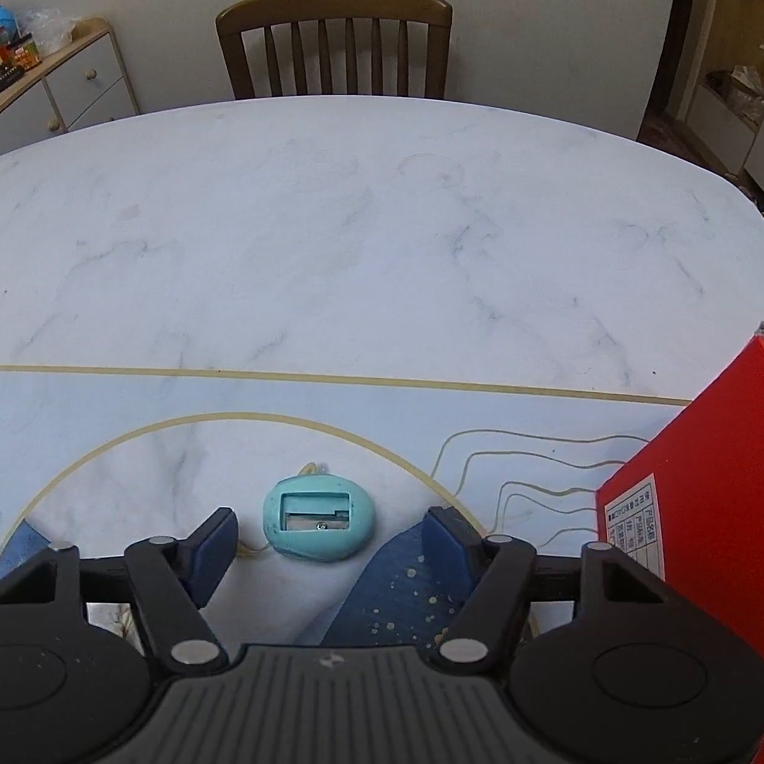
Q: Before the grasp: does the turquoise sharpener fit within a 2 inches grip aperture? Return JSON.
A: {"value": true}
